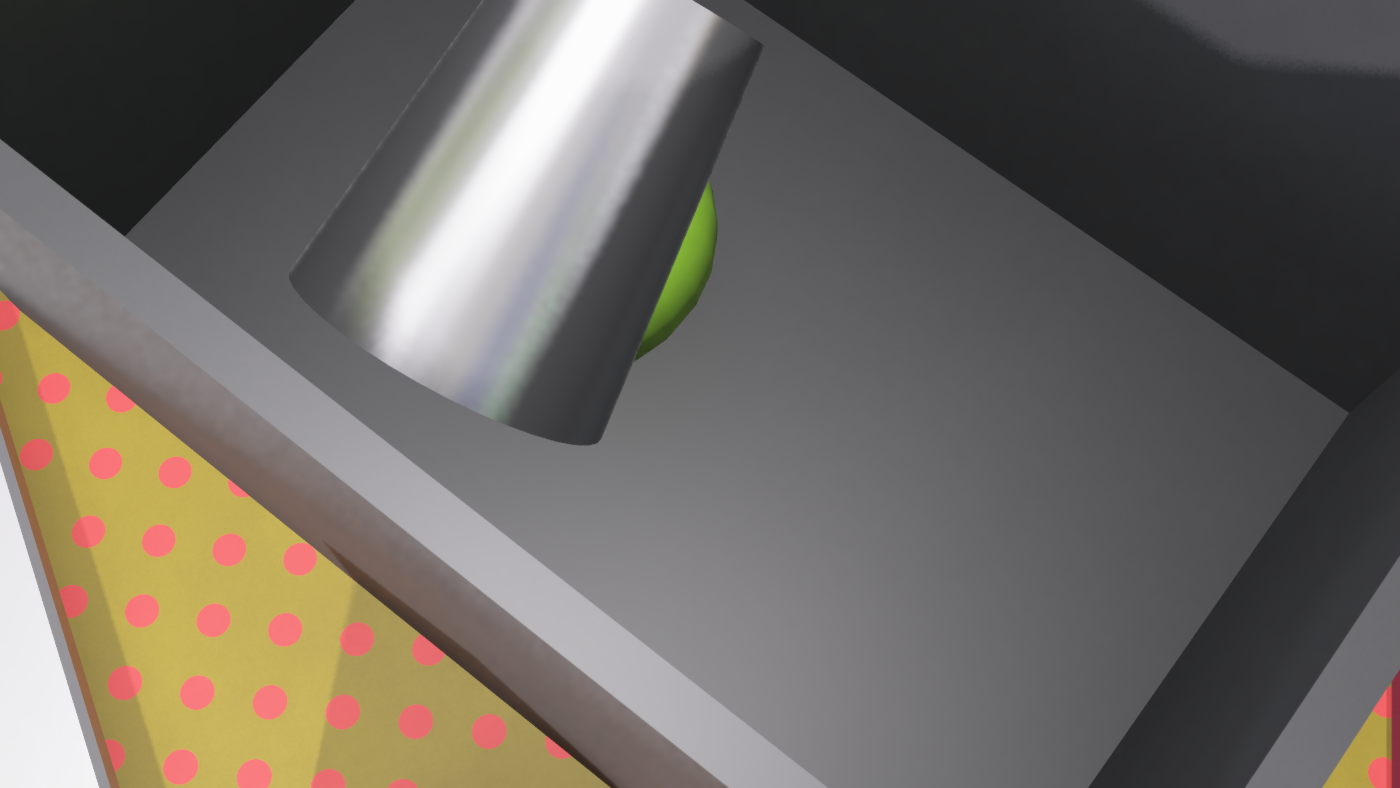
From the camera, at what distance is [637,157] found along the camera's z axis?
0.33m

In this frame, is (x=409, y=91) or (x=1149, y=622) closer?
(x=1149, y=622)

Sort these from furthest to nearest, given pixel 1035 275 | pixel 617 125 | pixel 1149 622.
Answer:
1. pixel 1035 275
2. pixel 1149 622
3. pixel 617 125

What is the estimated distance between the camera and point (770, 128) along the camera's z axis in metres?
0.48

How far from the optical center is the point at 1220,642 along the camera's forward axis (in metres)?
0.38

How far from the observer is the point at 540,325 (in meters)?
0.33

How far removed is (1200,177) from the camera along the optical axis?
412 mm

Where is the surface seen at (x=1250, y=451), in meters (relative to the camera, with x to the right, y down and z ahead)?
(0.141, 0.015, 0.449)

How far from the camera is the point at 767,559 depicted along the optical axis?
17.27 inches

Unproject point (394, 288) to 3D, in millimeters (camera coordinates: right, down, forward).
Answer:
(-57, -20, 328)

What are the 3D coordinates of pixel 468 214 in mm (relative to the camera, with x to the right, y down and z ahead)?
(-43, -33, 327)

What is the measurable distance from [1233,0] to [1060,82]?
69 mm

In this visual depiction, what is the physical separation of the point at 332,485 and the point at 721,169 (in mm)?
212

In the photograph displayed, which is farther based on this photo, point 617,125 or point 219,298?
point 219,298

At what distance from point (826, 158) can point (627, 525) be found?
4.54 inches

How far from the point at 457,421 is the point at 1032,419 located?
0.15 metres

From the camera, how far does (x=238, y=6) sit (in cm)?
44.4

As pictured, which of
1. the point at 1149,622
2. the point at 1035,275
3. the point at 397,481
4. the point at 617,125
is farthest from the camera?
the point at 1035,275

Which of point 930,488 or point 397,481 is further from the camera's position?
point 930,488

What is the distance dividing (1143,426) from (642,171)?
18.0 centimetres

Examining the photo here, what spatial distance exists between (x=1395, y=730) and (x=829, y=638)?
2.467 ft

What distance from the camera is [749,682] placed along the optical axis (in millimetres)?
429

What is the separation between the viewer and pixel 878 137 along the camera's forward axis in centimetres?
47.7
